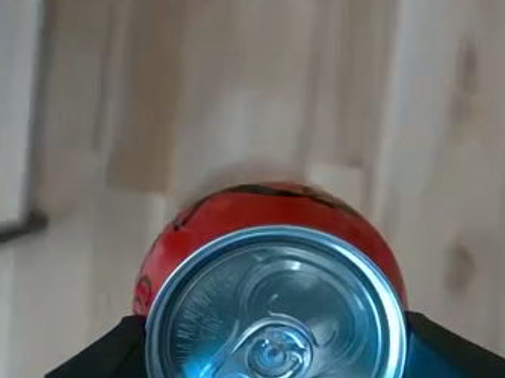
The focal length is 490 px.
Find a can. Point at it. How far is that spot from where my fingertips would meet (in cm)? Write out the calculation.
Where the fingertips would meet: pixel (272, 341), depth ≈ 11.0 cm
Can: pixel (269, 297), depth ≈ 8.9 cm
Ahead = object depth - fingertip depth = 8.9 - 11.0 = -2.1 cm
Right of the fingertips ≈ -0.2 cm
Down from the fingertips ≈ -1.2 cm
Distance = √(ahead² + right² + down²) = √((-2.1)² + (-0.2)² + (-1.2)²) = 2.4 cm
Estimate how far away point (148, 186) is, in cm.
29.5
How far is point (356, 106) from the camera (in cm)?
29.9
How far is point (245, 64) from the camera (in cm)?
29.3
